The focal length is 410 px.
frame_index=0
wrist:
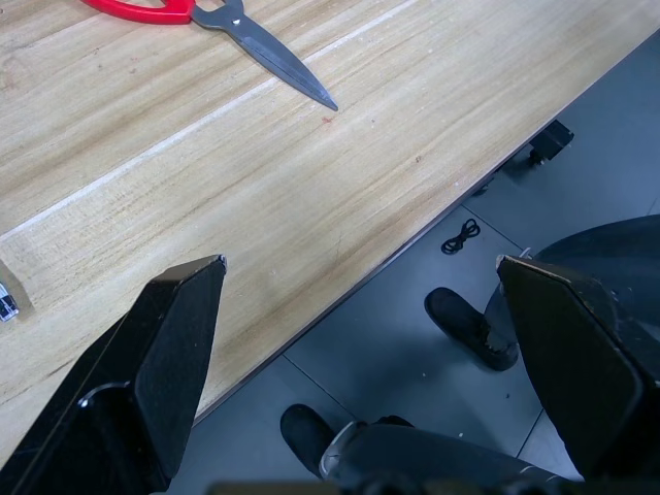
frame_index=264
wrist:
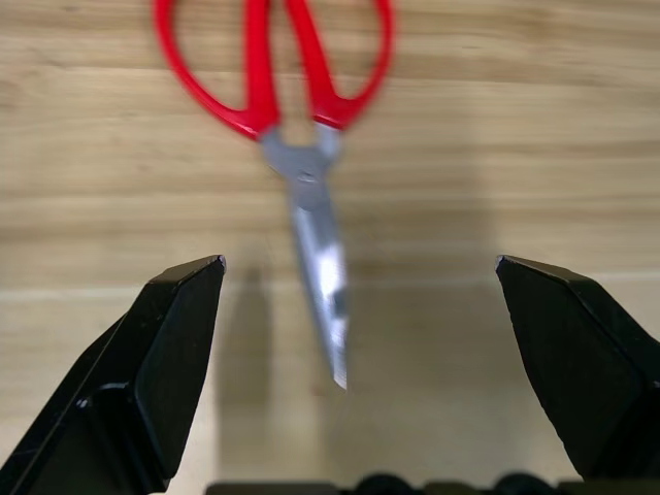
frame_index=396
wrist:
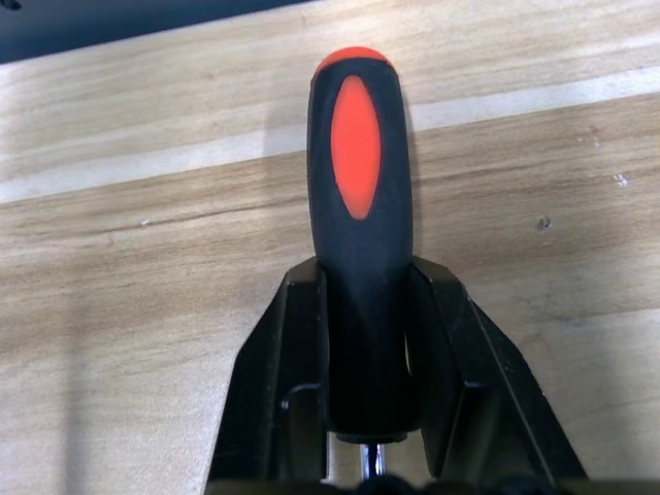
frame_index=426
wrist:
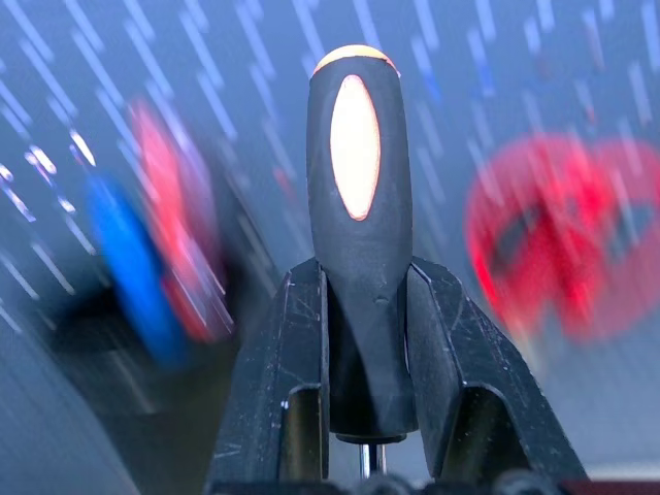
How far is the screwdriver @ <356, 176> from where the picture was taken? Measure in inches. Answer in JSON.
{"answer_in": 3.4}
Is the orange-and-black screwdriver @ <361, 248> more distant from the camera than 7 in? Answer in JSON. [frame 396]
{"answer": false}
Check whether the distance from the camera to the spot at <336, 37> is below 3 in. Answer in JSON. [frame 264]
{"answer": false}
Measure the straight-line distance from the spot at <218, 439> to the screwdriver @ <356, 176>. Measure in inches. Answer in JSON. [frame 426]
{"answer_in": 2.2}
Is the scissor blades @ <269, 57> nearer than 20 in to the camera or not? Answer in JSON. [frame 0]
{"answer": true}
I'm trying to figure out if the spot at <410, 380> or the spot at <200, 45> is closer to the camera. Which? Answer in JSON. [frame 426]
{"answer": "spot at <410, 380>"}
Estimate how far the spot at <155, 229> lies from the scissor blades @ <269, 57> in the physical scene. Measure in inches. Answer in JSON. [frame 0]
{"answer_in": 4.5}
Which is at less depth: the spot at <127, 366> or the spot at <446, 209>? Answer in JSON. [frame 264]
{"answer": "spot at <127, 366>"}
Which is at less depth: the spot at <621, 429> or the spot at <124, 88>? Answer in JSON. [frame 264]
{"answer": "spot at <621, 429>"}
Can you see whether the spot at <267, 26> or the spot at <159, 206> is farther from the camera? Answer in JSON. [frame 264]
{"answer": "spot at <267, 26>"}
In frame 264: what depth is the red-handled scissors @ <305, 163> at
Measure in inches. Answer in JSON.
{"answer_in": 5.6}
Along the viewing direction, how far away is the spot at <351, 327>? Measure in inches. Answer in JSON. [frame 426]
{"answer_in": 3.4}
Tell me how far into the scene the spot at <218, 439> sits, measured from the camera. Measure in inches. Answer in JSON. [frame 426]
{"answer_in": 2.2}
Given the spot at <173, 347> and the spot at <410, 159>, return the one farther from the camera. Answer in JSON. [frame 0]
{"answer": "spot at <410, 159>"}
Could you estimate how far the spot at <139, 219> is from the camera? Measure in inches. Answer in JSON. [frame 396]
{"answer_in": 5.2}
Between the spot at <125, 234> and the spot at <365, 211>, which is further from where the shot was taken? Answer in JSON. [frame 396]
{"answer": "spot at <125, 234>"}
